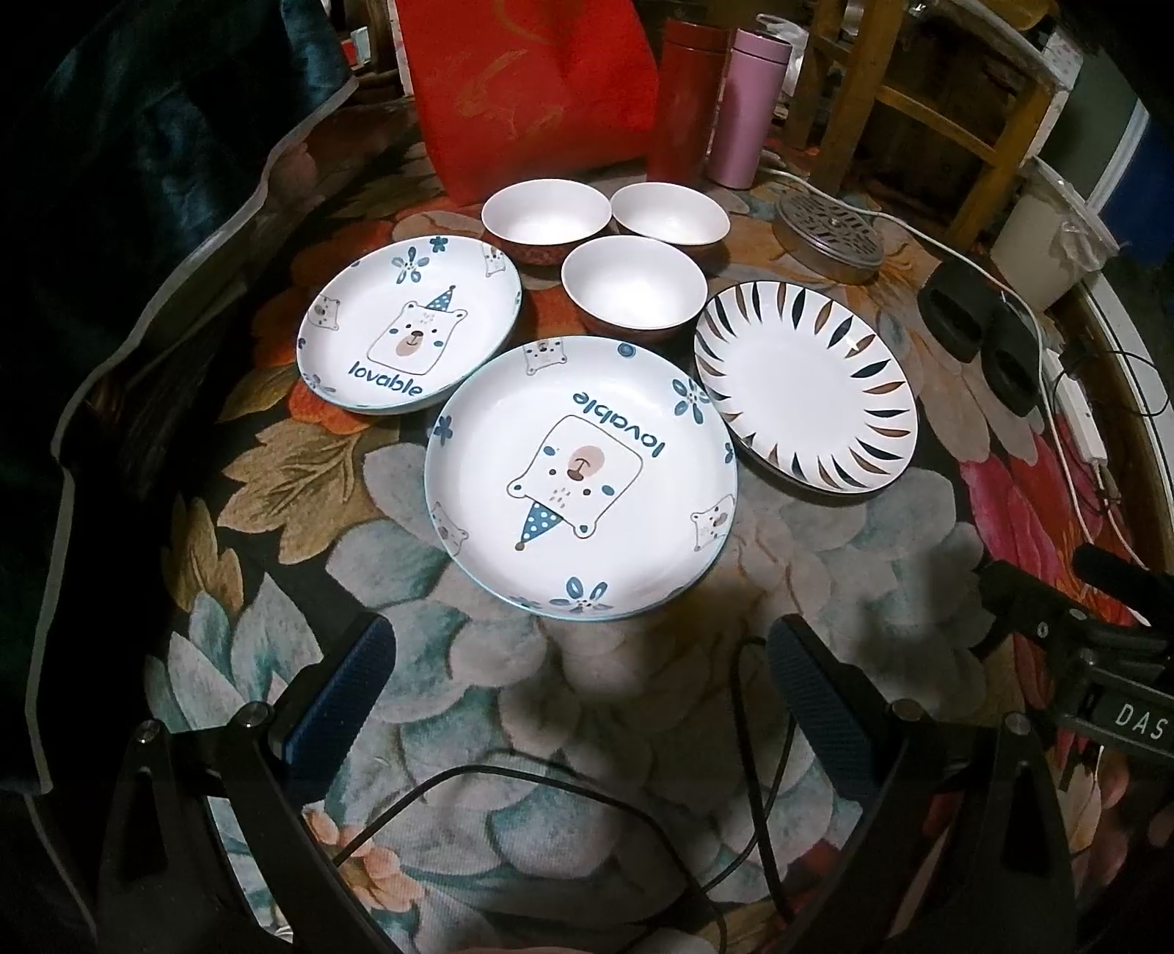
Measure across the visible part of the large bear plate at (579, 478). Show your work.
Physical span: about 18.4 cm
Opposite edges: (425, 478), (735, 478)
Span in pixels = 735 - 425 = 310 px
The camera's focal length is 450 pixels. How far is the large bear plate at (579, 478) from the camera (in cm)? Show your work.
Distance from the camera = focal length * physical span / span in pixels = 450 * 18.4 / 310 = 26.7 cm
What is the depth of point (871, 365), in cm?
32.9
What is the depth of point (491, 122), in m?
0.325
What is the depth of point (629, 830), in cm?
21.1
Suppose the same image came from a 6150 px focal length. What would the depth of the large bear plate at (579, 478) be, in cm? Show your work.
Distance from the camera = focal length * physical span / span in pixels = 6150 * 18.4 / 310 = 365.0 cm
